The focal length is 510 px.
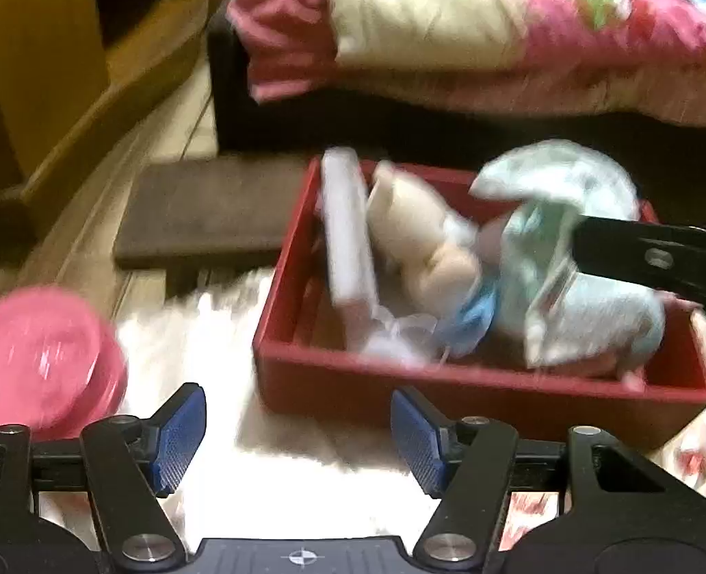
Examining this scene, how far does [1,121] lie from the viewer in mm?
570

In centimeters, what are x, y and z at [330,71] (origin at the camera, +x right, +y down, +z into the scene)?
(-1.9, -21.3, 47.7)

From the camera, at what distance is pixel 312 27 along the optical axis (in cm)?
45.5

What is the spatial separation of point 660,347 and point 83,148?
91.2 centimetres

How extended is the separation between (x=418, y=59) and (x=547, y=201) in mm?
235

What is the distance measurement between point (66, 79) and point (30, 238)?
27.8 centimetres

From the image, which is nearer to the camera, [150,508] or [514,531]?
[150,508]

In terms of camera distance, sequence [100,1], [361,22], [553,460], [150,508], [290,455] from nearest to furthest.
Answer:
[150,508] → [553,460] → [290,455] → [361,22] → [100,1]

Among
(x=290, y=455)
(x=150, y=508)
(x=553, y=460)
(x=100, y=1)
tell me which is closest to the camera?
(x=150, y=508)

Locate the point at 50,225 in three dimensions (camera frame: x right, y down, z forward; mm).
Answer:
(-514, -104, 760)

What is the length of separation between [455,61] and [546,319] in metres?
0.286

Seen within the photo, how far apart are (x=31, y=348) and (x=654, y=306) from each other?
322 mm

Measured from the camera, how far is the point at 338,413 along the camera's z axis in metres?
0.298

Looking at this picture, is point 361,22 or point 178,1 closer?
point 361,22

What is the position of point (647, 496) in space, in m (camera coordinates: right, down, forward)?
(0.048, 0.033, 0.068)

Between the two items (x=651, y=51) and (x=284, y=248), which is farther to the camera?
(x=651, y=51)

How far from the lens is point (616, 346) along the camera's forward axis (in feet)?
0.923

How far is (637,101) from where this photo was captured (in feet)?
1.639

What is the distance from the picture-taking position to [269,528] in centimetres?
26.2

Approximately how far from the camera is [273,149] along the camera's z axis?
0.534m

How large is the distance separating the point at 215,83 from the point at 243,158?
8.6 cm

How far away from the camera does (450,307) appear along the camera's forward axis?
12.16 inches

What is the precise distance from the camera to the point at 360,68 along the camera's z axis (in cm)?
47.5
